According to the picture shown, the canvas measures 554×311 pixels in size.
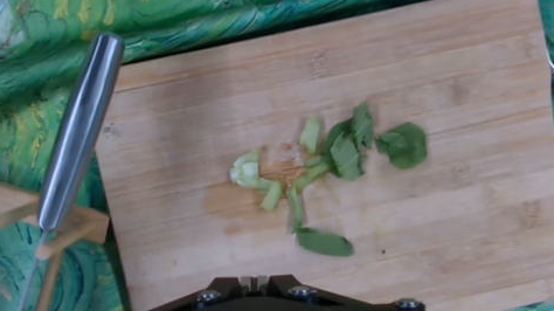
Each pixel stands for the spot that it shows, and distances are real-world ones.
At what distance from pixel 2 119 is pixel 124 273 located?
14.6 cm

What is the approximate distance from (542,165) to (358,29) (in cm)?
17.1

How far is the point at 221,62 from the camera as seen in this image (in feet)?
1.25

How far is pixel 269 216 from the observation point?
39.2 centimetres

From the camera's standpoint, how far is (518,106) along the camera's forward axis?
0.40m

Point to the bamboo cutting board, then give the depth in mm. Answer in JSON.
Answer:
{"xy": [442, 67], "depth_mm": 390}

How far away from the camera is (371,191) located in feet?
1.29

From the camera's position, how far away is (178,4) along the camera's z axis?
39.1 cm

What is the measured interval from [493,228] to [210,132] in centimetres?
22.3

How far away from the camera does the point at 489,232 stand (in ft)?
1.32

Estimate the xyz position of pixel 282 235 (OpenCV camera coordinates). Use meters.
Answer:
(0.004, 0.060, 0.394)

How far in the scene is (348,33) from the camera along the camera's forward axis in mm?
385

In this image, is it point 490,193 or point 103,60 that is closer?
point 103,60

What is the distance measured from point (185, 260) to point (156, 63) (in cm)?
14.6

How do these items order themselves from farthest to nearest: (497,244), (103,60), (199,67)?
1. (497,244)
2. (199,67)
3. (103,60)

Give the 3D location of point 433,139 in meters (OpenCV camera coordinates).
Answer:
(0.115, -0.012, 0.394)

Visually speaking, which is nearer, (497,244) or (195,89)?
(195,89)

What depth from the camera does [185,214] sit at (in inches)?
15.26
